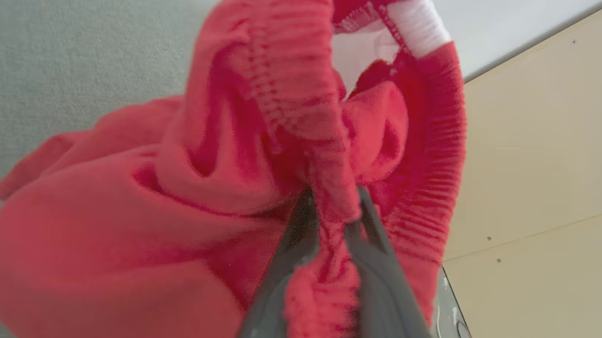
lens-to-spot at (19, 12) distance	11.9 in.
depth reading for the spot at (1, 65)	10.6 in.
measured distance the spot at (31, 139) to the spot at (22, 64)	2.6 in.
